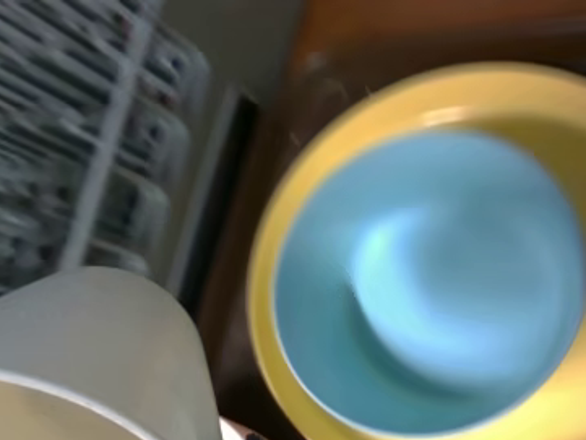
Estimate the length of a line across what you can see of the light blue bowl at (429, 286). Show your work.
Actual span ≈ 12.1 cm
Edges: (278, 332), (582, 237)
Span in pixels = sqrt((582 - 278)^2 + (332 - 237)^2) = 318 px
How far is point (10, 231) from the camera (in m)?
0.498
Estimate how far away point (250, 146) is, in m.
0.320
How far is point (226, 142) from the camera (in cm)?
31.2
